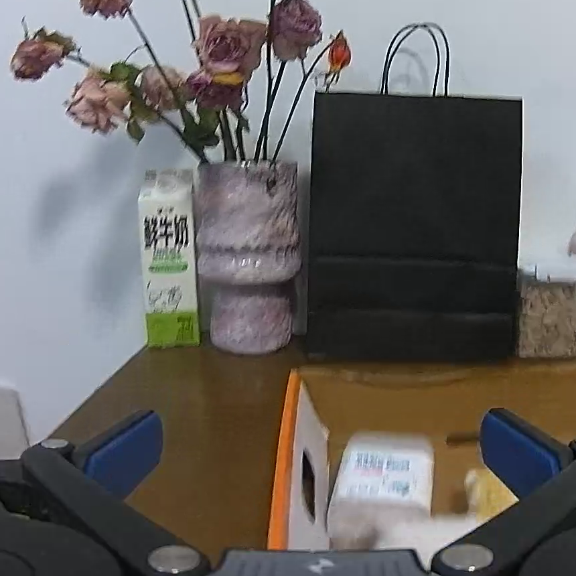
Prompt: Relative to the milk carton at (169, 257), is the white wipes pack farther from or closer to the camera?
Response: closer

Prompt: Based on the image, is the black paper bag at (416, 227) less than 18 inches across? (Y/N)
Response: Y

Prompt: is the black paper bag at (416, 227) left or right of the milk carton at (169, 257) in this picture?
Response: right

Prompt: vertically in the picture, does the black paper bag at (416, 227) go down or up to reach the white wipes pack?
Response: down

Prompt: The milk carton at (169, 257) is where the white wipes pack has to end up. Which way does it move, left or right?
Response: left

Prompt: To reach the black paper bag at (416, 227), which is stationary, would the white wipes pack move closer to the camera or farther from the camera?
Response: farther

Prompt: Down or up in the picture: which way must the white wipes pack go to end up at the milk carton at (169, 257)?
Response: up

